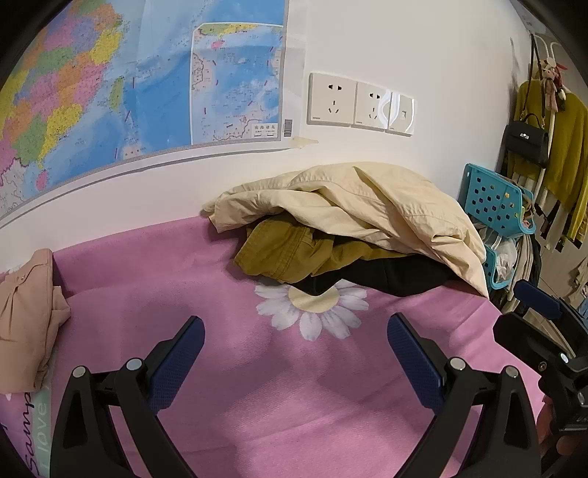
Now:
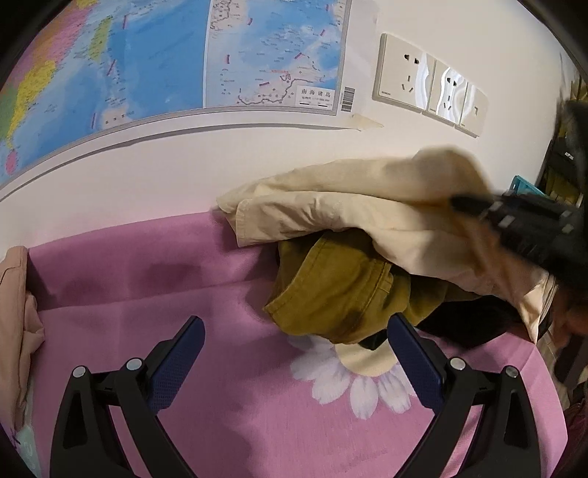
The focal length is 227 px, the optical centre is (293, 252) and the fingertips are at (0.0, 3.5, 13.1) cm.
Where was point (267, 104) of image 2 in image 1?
[232, 139]
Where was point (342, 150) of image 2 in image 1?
[287, 163]
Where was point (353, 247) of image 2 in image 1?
[285, 221]
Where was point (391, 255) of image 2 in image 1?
[306, 221]
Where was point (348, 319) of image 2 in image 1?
[284, 261]
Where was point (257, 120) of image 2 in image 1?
[227, 150]
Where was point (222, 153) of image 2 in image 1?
[207, 174]
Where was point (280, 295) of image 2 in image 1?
[241, 249]
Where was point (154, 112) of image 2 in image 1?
[159, 148]
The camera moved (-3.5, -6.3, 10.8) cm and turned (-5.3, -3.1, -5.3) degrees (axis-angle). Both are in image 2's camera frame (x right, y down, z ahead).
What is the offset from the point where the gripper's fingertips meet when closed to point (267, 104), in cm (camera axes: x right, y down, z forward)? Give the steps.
Same point in image 1: (232, 139)
Lens distortion: too large to triangulate
Depth by eye ≈ 21.3 cm
Right of the camera ≈ -2.9 cm
Down from the camera ≈ -16.5 cm
From the fingertips = (right, down, depth) - fingertips = (-2.9, -16.5, 21.3) - (0.0, 3.5, 13.1) = (-2.9, -20.0, 8.2) cm
Between the fingers? no
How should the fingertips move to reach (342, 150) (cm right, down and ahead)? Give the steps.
Same point in image 1: (287, 163)
Lens distortion: too large to triangulate
Depth by eye ≈ 28.2 cm
Right of the camera ≈ 6.7 cm
Down from the camera ≈ -14.0 cm
From the fingertips = (right, down, depth) - fingertips = (6.7, -14.0, 28.2) - (0.0, 3.5, 13.1) = (6.7, -17.5, 15.1) cm
Between the fingers? no
